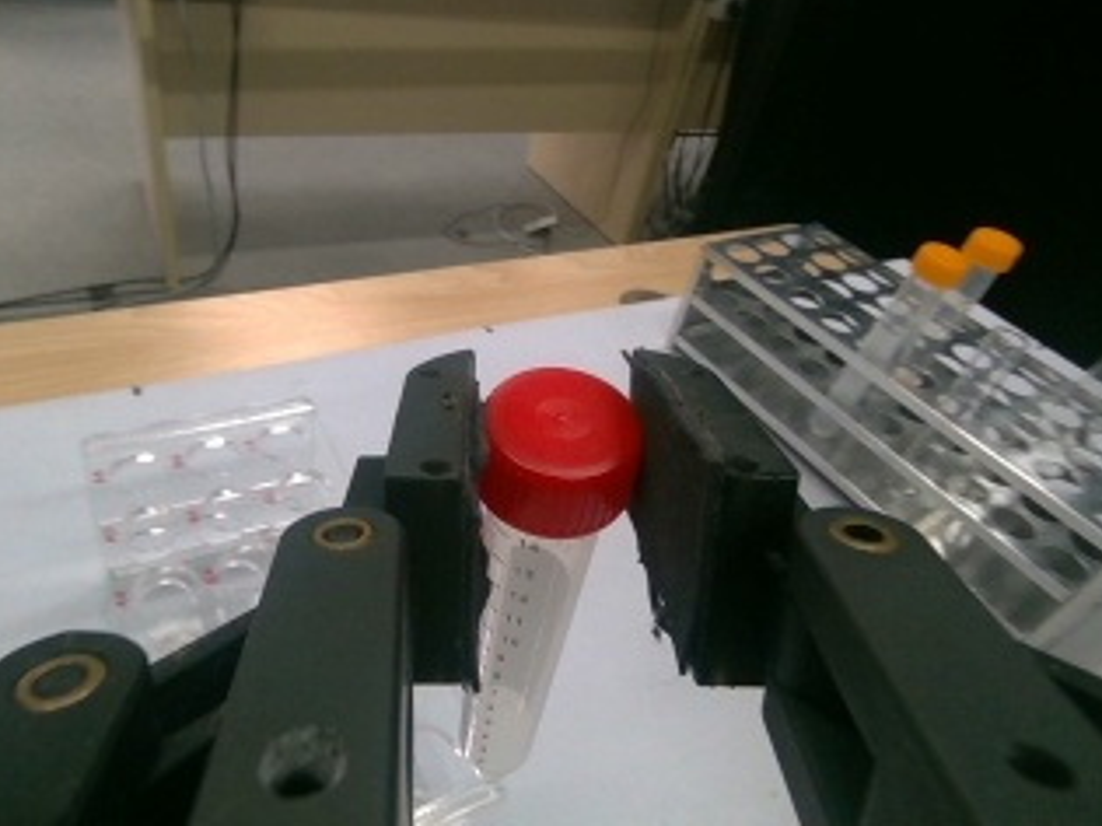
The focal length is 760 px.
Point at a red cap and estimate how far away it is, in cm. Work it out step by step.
Location: (571, 456)
Edge pixels: (490, 447), (637, 460)
Size in the image = sqrt((637 - 490)^2 + (460 - 447)^2) = 148 px
Physical size ≈ 1.9 cm
Depth = focal length * physical size / size in the image = 760 * 1.9 / 148 = 9.8 cm
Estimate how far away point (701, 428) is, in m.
0.085
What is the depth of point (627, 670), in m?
0.296
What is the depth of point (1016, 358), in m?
0.379
